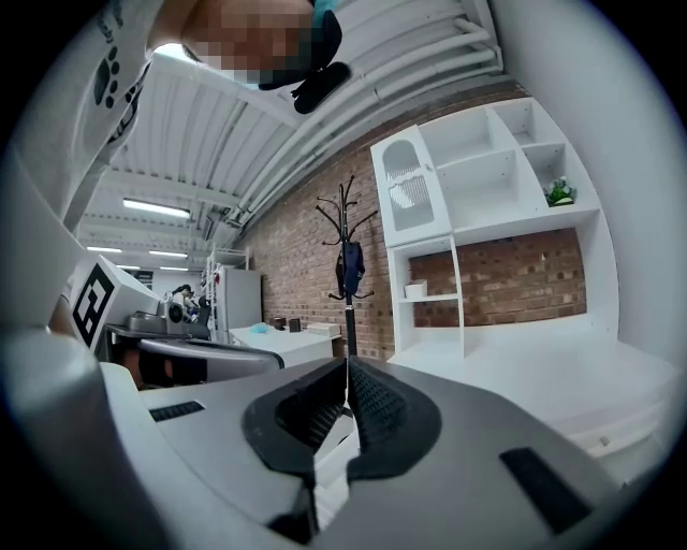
> If I'm looking through this camera, how far away is point [233, 278], in centimetres?
193
> Please give distance of point [335, 256] from the brick wall seen at [312, 258]. Report lengths in centimetres.
31
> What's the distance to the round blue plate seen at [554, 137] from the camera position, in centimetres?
not in this picture
